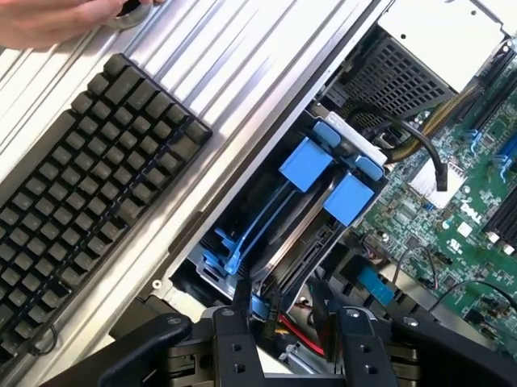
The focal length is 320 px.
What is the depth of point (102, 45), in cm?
32.8
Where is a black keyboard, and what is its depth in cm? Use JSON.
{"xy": [130, 139], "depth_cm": 29.9}
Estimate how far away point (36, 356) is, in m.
0.336
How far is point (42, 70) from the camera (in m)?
0.326
